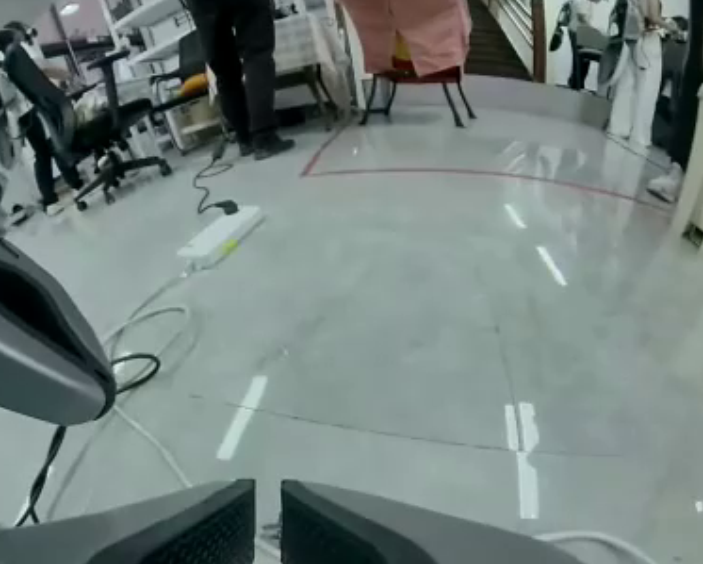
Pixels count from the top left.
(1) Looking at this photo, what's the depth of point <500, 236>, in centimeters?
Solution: 53.6
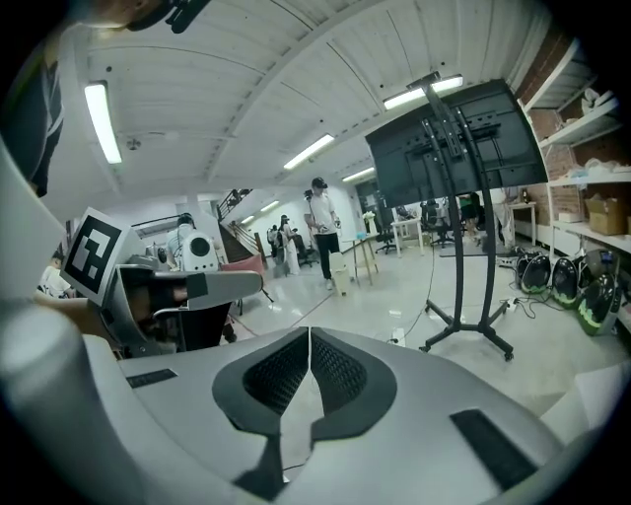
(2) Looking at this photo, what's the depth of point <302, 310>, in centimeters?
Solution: 191.8
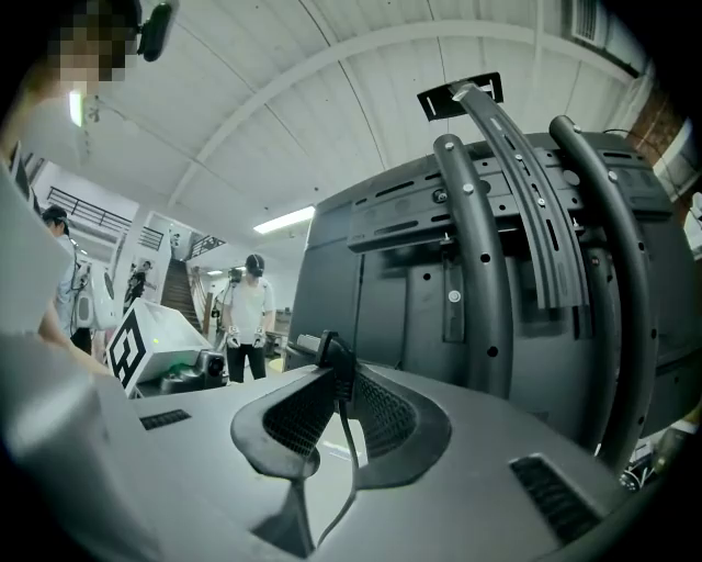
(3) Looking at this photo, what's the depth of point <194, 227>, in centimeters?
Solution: 264.6
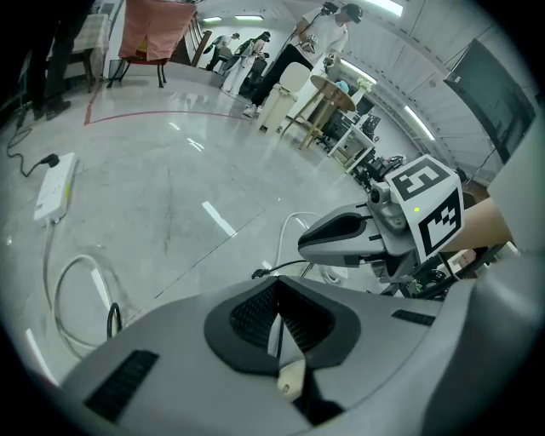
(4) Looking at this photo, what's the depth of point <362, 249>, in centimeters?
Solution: 11.5
